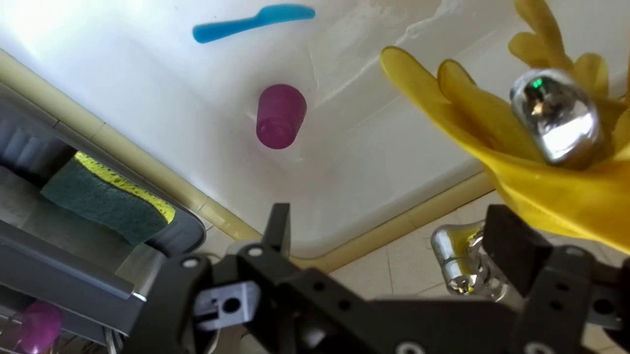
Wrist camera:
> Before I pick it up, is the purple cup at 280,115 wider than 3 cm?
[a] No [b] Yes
b
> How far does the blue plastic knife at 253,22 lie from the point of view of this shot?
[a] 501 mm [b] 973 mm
a
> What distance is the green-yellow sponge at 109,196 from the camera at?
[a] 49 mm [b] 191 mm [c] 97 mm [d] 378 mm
d
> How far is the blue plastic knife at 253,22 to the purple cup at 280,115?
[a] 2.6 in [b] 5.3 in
b
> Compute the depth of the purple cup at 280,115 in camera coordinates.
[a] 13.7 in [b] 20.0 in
b
